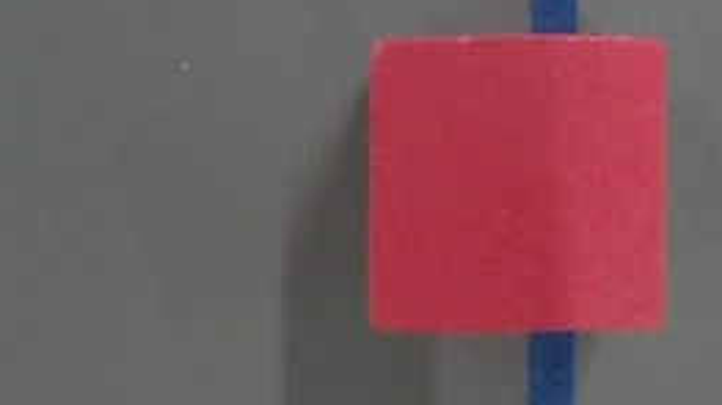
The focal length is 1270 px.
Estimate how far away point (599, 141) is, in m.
0.214
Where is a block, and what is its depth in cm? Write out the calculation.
Position in the image: (519, 147)
Opposite edges: (370, 184), (665, 184)
Apparent span = 665 - 370 = 295 px
Actual span ≈ 5.0 cm
Depth = focal length · actual span / apparent span = 1270 · 5.0 / 295 = 21.5 cm
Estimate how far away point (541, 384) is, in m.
0.261
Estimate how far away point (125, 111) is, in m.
0.263
